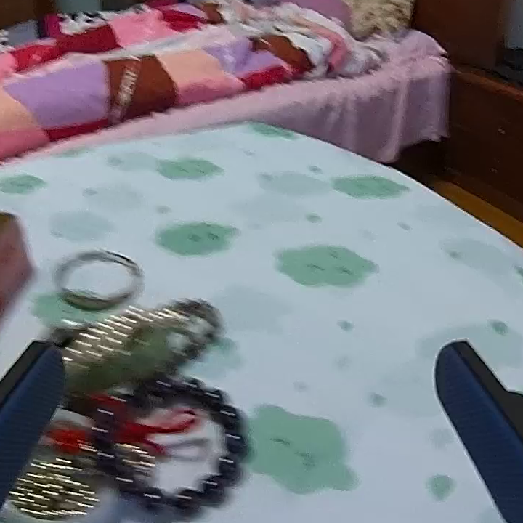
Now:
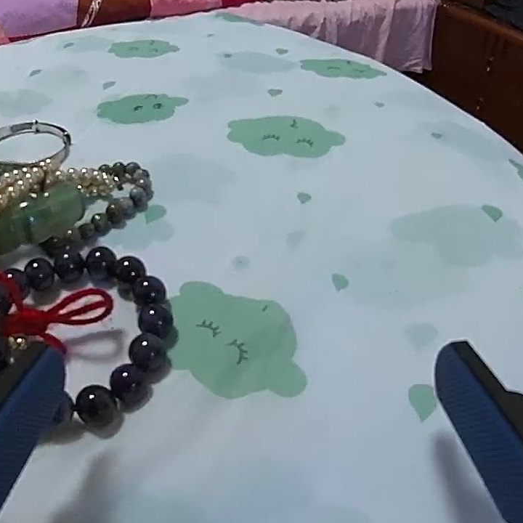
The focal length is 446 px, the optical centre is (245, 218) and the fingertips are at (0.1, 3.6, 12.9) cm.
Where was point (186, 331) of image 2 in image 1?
[262, 446]
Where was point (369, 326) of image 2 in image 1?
[402, 433]
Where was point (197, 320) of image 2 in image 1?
[271, 436]
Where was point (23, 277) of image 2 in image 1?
[124, 398]
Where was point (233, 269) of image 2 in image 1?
[295, 392]
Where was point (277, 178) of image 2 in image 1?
[322, 308]
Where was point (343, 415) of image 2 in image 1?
[384, 500]
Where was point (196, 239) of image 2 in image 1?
[263, 367]
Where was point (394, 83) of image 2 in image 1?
[416, 199]
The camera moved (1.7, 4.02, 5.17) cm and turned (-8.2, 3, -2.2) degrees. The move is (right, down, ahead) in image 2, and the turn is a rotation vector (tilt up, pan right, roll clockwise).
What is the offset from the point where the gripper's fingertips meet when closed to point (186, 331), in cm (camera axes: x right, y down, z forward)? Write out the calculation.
Same point in image 1: (262, 446)
Lens distortion: too large to triangulate
Depth by eye ≈ 16.1 cm
Right of the camera = (x - centre x) * depth / focal length = (186 - 245) * 16.1 / 446 = -2.1 cm
Down from the camera = (y - centre y) * depth / focal length = (331 - 218) * 16.1 / 446 = 4.1 cm
From the fingertips = (right, down, depth) - fingertips = (-2.1, 4.1, 16.1) - (0.1, 3.6, 12.9) = (-2.2, 0.5, 3.2) cm
Between the fingers? no
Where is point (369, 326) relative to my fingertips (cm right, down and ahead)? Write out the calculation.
Same point in image 1: (402, 433)
Lens distortion: too large to triangulate
Depth by eye ≈ 15.8 cm
Right of the camera ≈ 4.6 cm
Down from the camera ≈ 4.0 cm
From the fingertips = (right, down, depth) - fingertips = (4.6, 4.0, 15.8) - (0.1, 3.6, 12.9) = (4.5, 0.4, 2.9) cm
Between the fingers? no
